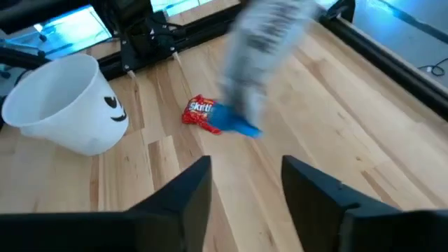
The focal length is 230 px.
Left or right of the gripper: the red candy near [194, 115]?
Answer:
left
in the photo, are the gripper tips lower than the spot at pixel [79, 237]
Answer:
no
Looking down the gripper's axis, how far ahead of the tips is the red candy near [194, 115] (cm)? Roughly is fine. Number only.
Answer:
27
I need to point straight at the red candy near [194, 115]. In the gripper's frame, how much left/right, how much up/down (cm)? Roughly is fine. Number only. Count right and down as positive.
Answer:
[-7, 6]
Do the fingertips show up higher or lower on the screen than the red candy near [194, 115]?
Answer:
lower
